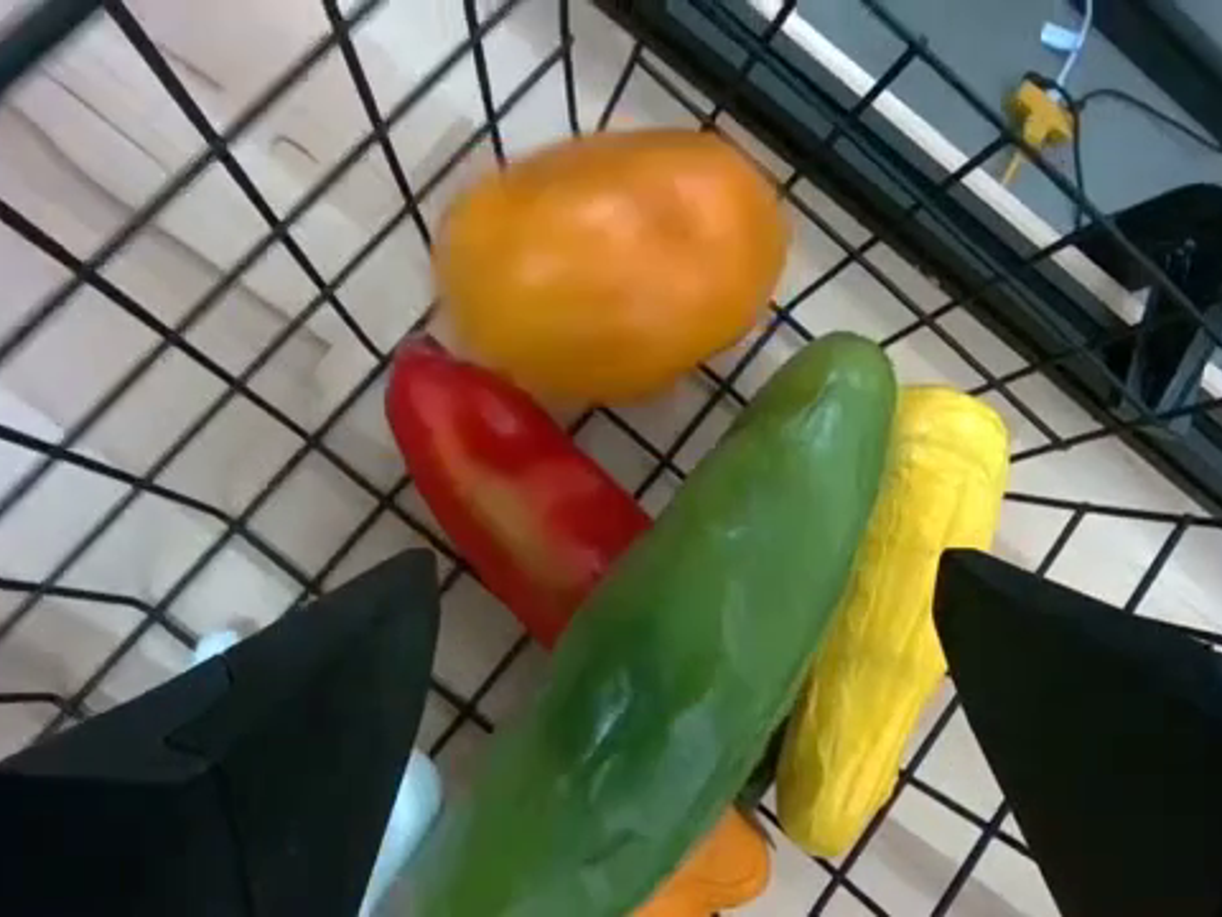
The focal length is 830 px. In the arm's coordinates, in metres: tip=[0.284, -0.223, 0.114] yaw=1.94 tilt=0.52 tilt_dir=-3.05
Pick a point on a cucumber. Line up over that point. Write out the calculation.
Cucumber: pixel (696, 612)
Where the gripper would land: (638, 584)
Error right in the picture ≈ 0.011 m
Error up in the picture ≈ -0.005 m
Picture right, in the arm's axes = (cos(yaw), sin(yaw)) = (cos(1.94), sin(1.94)) = (-0.361, 0.933)
Picture up, in the arm's axes = (-sin(yaw), cos(yaw)) = (-0.933, -0.361)
Move = error right × picture right + error up × picture up = 0.011 × (-0.361, 0.933) + (-0.005) × (-0.933, -0.361) = (0.001, 0.012) m
Goal = tip + move = (0.284, -0.223) + (0.001, 0.012) = (0.285, -0.211) m
Length of the move = √(0.001² + 0.012²) = 0.012 m
Already lined up (within 0.02 m)? 0.012 < 0.02, so yes
